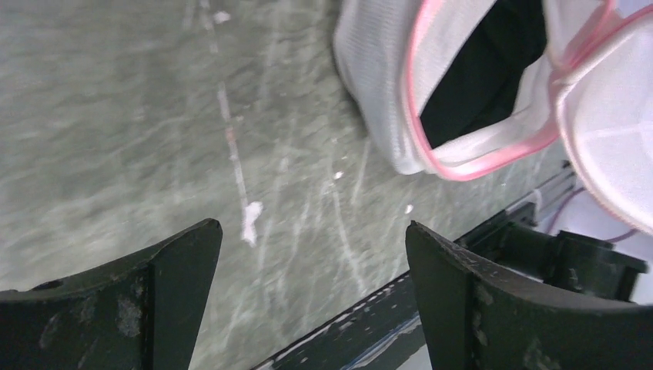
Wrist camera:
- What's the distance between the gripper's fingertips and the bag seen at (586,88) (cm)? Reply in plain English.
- My estimate: 16.8 centimetres.
